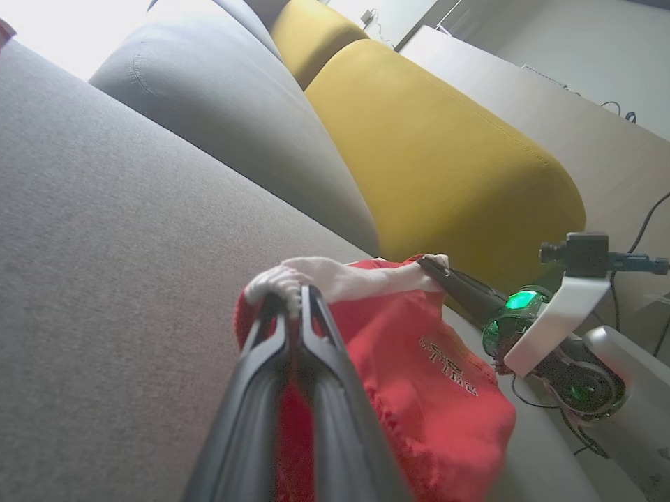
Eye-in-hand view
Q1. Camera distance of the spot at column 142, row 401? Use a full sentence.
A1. The depth of the spot at column 142, row 401 is 0.120 meters.

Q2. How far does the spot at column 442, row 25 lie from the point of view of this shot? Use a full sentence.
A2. In camera coordinates, the spot at column 442, row 25 has a depth of 1.521 meters.

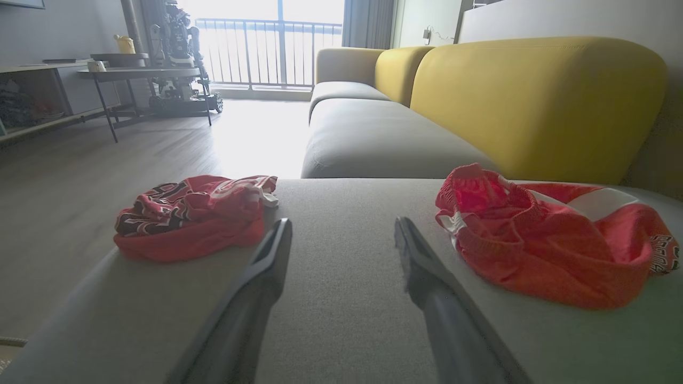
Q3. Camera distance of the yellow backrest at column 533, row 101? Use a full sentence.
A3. The depth of the yellow backrest at column 533, row 101 is 0.644 meters.

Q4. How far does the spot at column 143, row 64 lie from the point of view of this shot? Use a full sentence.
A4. In camera coordinates, the spot at column 143, row 64 has a depth of 2.257 meters.

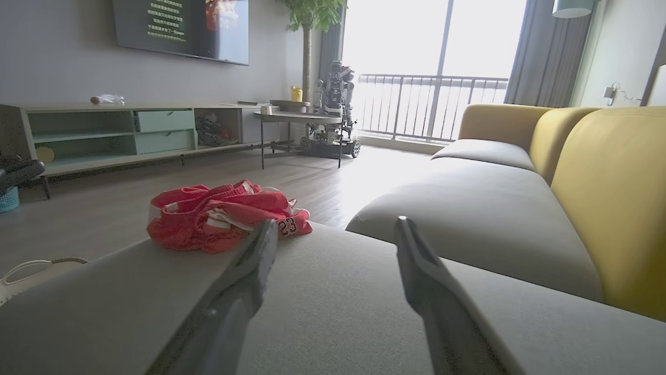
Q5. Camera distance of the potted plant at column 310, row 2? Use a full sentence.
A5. The depth of the potted plant at column 310, row 2 is 3.101 meters.

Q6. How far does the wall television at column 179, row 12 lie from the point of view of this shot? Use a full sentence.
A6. In camera coordinates, the wall television at column 179, row 12 has a depth of 2.159 meters.

